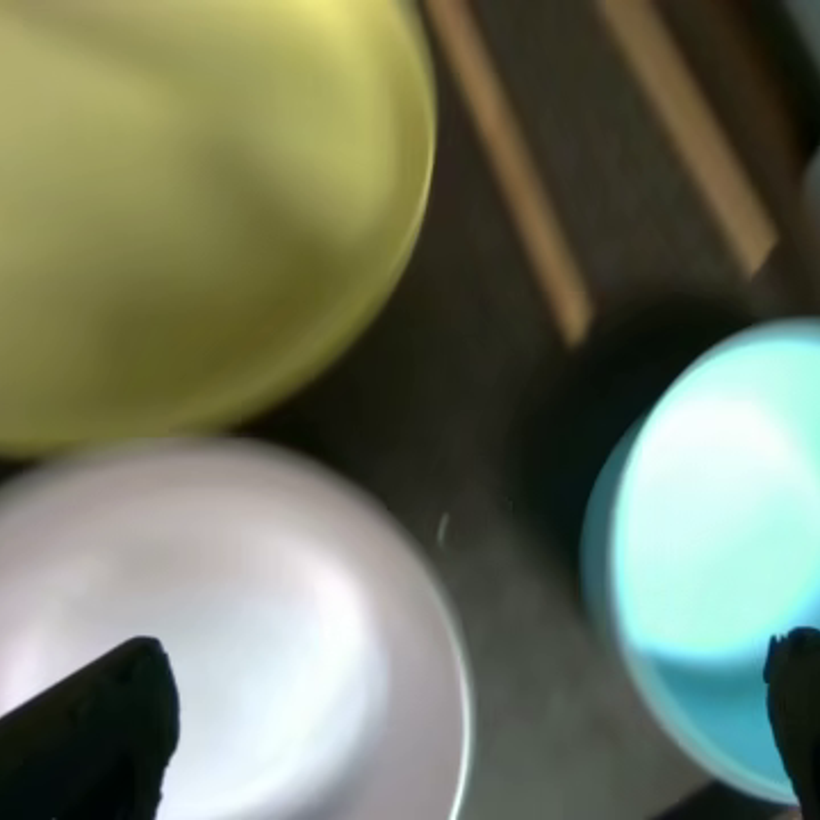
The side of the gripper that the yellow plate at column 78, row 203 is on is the left.
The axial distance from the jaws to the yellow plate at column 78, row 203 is 137 millimeters.
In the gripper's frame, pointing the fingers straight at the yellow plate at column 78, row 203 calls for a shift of 107 millimeters left and 34 millimeters up.
